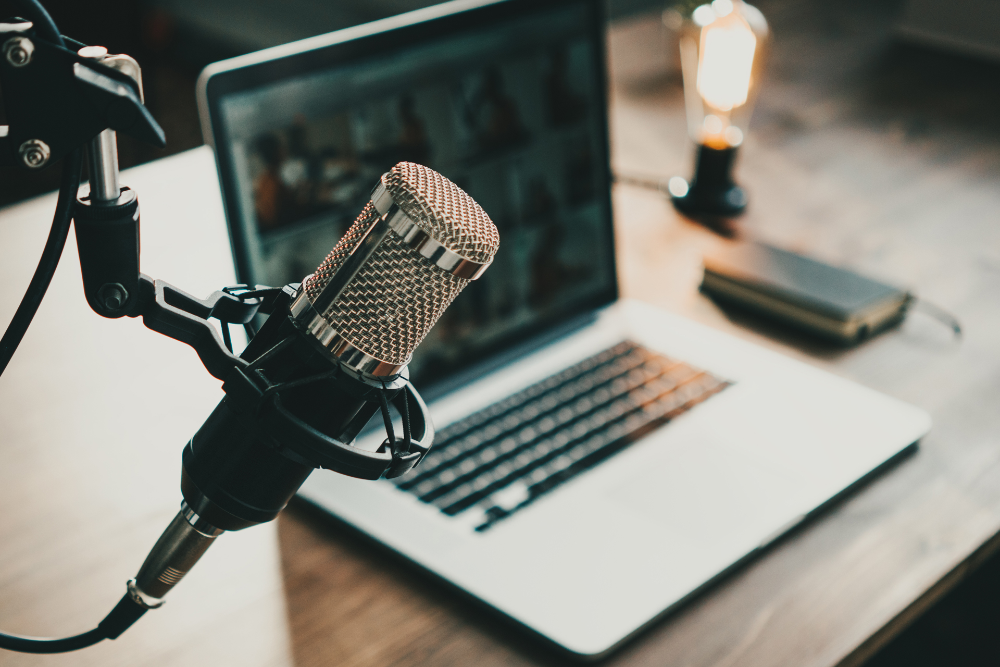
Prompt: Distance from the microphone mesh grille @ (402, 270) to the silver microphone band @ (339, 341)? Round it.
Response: Straight line: 0.04 meters.

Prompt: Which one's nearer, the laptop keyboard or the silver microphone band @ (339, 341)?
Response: It's the silver microphone band.

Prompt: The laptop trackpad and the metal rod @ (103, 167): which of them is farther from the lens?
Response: The laptop trackpad is further.

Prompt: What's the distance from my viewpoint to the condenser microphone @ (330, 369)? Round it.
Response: I'd say 0.51 meters.

